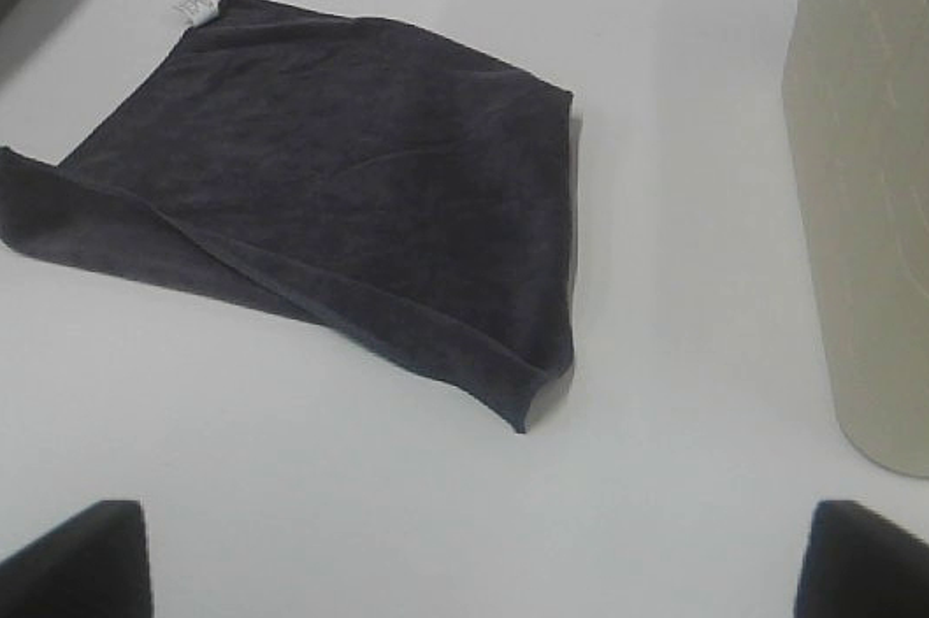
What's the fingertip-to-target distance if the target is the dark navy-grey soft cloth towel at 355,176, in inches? 16.8
